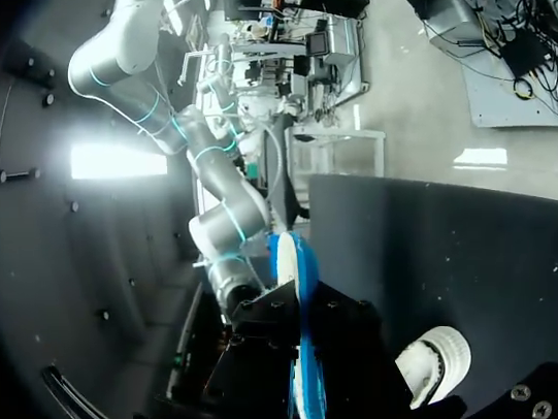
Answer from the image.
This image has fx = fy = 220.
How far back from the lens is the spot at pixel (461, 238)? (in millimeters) approx. 158 millimeters
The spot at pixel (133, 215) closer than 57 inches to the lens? no
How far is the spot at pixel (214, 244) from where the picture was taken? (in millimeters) approx. 429 millimeters
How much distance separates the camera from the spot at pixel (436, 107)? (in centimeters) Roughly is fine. approx. 80 centimeters
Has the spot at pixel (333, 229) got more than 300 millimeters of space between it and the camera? yes
